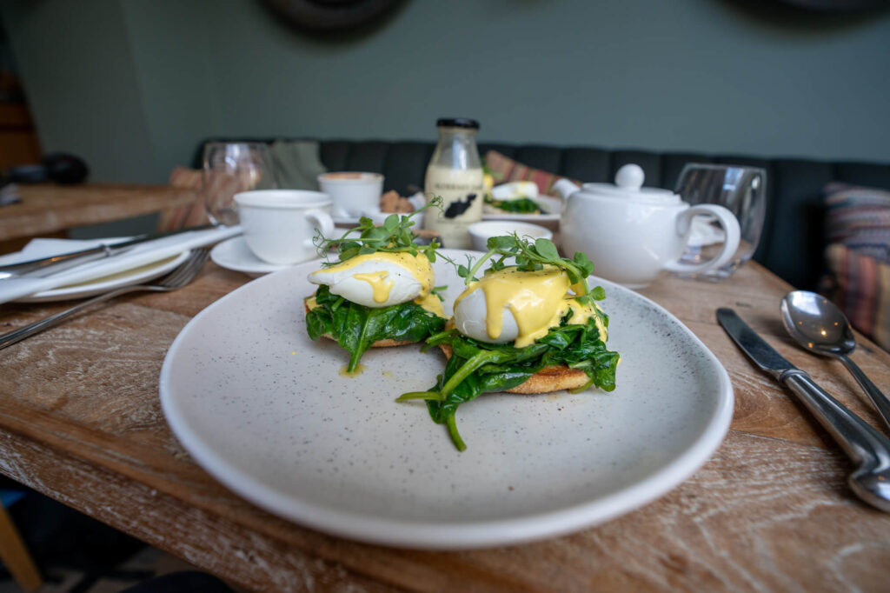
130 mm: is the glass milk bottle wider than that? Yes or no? no
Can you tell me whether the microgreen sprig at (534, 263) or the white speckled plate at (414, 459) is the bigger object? the white speckled plate
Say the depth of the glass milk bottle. 502 mm
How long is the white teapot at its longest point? 150 mm
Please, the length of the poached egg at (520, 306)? 76 mm
